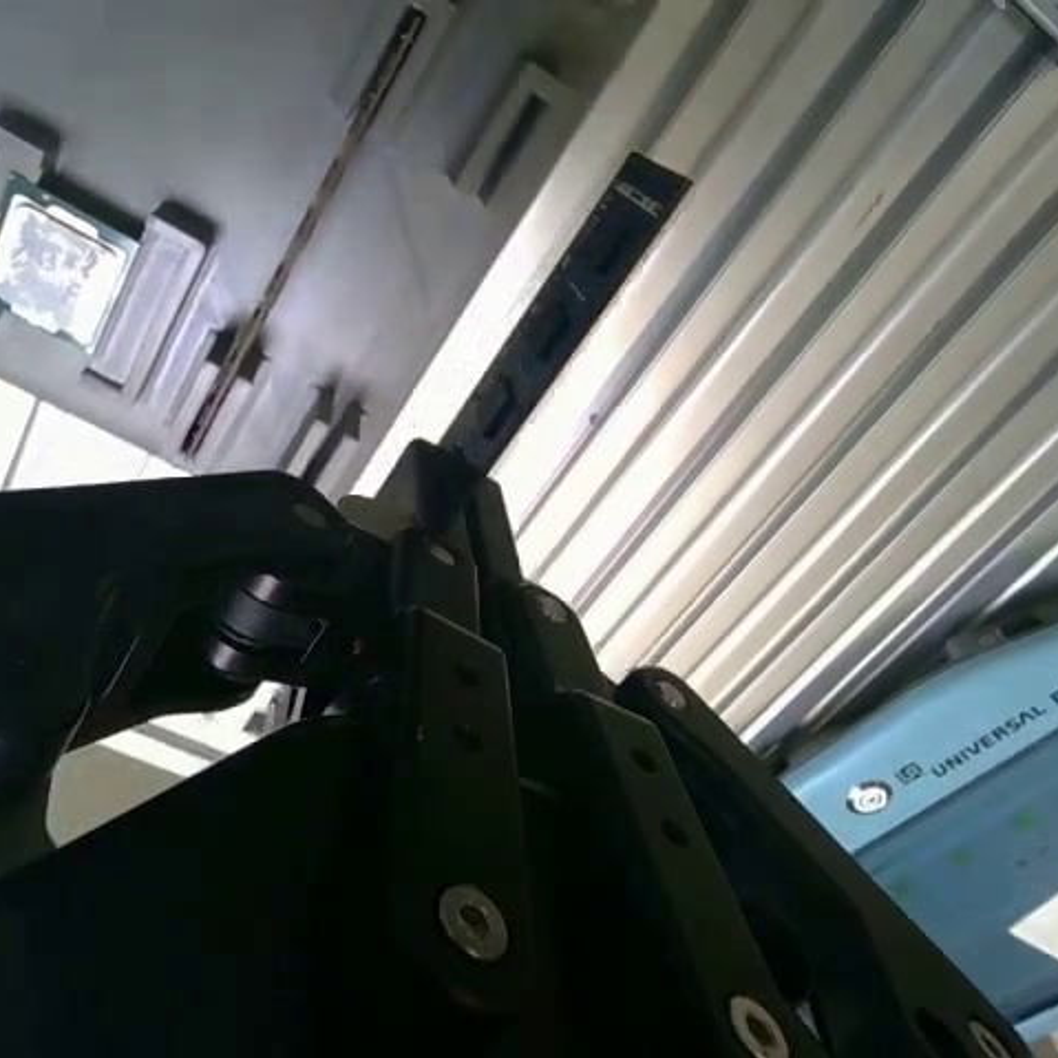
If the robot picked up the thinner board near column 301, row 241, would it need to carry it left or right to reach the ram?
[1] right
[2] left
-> 1
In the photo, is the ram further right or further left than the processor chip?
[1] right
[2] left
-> 1
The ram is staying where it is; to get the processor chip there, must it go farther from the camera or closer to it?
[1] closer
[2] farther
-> 1
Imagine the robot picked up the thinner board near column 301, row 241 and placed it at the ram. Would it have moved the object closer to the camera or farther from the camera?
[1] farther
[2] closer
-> 2
